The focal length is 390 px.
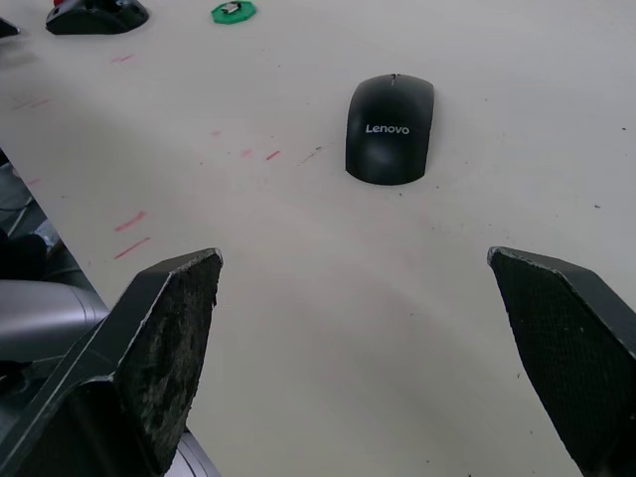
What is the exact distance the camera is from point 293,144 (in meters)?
0.27

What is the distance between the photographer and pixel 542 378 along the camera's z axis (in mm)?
79

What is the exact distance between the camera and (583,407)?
6.7cm

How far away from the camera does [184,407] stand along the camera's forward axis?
0.07 metres

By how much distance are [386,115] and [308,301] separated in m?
0.12

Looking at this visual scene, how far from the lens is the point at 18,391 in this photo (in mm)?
416

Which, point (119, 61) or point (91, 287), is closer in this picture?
point (91, 287)

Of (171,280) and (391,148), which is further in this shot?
(391,148)

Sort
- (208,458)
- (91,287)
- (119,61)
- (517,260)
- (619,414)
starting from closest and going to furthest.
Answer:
(619,414) → (517,260) → (208,458) → (91,287) → (119,61)

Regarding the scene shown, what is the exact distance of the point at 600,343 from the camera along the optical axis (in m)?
0.06

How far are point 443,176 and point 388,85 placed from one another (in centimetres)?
7.0

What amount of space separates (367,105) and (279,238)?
99 millimetres

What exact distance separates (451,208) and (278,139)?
0.417 feet

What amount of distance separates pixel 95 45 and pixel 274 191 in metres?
0.31

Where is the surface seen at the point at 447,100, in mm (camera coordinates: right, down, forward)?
(96, -98, 280)

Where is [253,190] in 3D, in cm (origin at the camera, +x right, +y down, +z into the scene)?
(-3.9, -2.9, 24.7)

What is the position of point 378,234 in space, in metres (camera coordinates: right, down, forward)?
(0.035, -0.001, 0.216)

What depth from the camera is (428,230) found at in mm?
213

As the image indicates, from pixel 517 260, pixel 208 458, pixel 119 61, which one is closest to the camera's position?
pixel 517 260

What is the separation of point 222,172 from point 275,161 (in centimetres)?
3.7

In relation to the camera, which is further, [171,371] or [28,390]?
[28,390]

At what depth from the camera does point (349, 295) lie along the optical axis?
19.4 cm

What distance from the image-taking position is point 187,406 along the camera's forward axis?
0.248 ft
